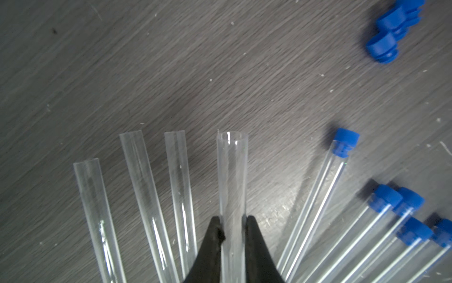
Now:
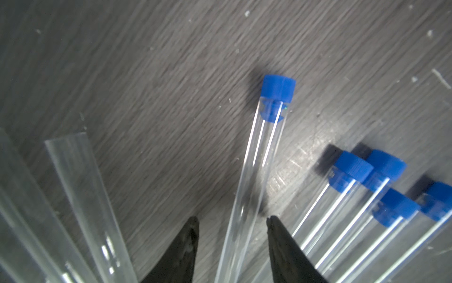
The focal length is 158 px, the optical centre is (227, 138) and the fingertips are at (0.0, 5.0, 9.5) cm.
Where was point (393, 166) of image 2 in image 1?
[416, 200]
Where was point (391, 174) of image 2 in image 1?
[414, 205]
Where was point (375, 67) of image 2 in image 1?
[404, 133]
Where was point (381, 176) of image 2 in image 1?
[407, 206]
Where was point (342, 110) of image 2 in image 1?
[381, 157]
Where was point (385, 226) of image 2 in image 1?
[407, 245]
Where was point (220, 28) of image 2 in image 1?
[314, 96]
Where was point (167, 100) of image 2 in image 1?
[273, 131]
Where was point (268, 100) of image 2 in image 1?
[341, 143]
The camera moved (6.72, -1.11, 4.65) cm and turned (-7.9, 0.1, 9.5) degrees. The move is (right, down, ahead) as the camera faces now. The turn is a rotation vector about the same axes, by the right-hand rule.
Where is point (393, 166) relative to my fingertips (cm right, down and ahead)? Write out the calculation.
In image 1: (416, 200)
Lens distortion: small
Without the rotation = (416, 200) rotated by (7.9, -0.1, -9.5) degrees = (415, 146)
Shift in x = 415 - 393 = 22 px
Pixels from centre = 415 - 227 = 188 px
Depth = (focal length · move right - pixels from centre · move ahead) / shift = (158 · 6.72 - 188 · 4.65) / 22 = (1061.76 - 874.2) / 22 = 187.56 / 22 = 8.5 cm
Right of the camera = (x - centre x) · depth / focal length = (393 - 227) · 8.5 / 158 = 8.9 cm
Down from the camera = (y - centre y) · depth / focal length = (166 - 138) · 8.5 / 158 = 1.5 cm
Offset = (right, down, depth) - fingertips = (8.9, 1.5, 8.5) - (0.0, 5.0, 9.5) = (8.9, -3.5, -1.0) cm
Between the fingers? no
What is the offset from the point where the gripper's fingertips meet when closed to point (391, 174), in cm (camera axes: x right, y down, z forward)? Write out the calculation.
In image 1: (414, 205)
Lens distortion: small, but non-square pixels can throw off triangulation
Depth ≈ 8.4 cm
Right of the camera = (x - centre x) · depth / focal length = (391 - 227) · 8.4 / 158 = 8.7 cm
Down from the camera = (y - centre y) · depth / focal length = (174 - 138) · 8.4 / 158 = 1.9 cm
Offset = (right, down, depth) - fingertips = (8.7, 1.9, 8.4) - (0.0, 5.0, 9.5) = (8.7, -3.1, -1.1) cm
Between the fingers? no
